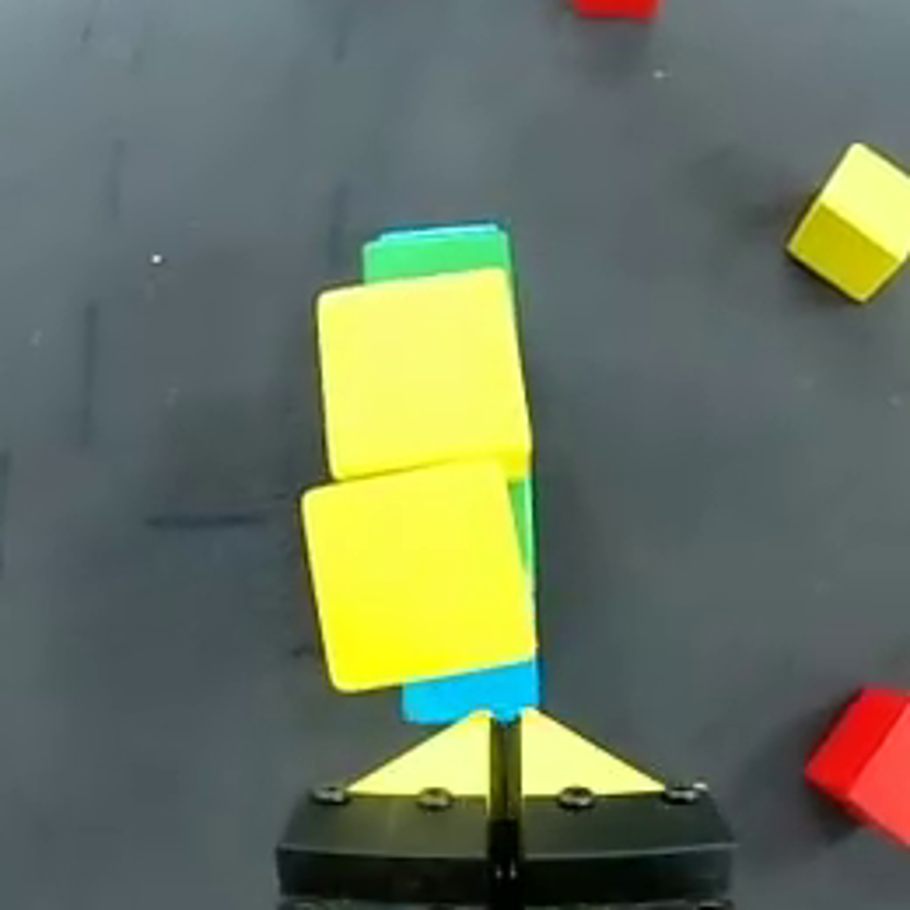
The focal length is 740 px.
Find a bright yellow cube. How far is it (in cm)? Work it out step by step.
Position in the image: (418, 351)
Edges: (325, 390), (520, 372)
Apparent size = √((520 − 325)² + (390 − 372)²) = 196 px
Real size ≈ 3.1 cm
Distance from the camera = focal length × real size ÷ apparent size = 740 × 3.1 ÷ 196 = 11.7 cm
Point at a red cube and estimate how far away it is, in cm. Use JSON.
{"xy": [894, 757], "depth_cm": 15.3}
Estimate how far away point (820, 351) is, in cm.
20.7
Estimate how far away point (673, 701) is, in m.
0.184
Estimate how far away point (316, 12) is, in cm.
24.2
